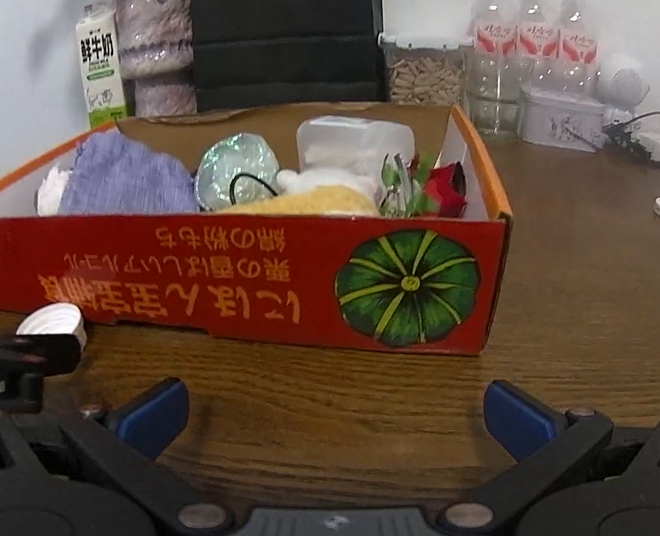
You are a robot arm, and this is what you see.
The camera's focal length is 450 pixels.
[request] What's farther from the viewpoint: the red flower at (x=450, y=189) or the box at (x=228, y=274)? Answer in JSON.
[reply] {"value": "red flower"}
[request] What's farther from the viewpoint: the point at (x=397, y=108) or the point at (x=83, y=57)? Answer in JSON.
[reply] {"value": "point at (x=83, y=57)"}
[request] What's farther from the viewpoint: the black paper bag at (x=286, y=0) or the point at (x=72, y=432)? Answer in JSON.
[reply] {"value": "black paper bag at (x=286, y=0)"}
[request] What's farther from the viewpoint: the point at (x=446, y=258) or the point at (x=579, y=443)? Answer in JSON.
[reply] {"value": "point at (x=446, y=258)"}
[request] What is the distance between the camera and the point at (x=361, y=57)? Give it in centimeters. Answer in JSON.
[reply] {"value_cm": 52.8}
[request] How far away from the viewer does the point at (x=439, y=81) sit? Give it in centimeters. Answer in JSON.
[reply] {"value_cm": 53.2}
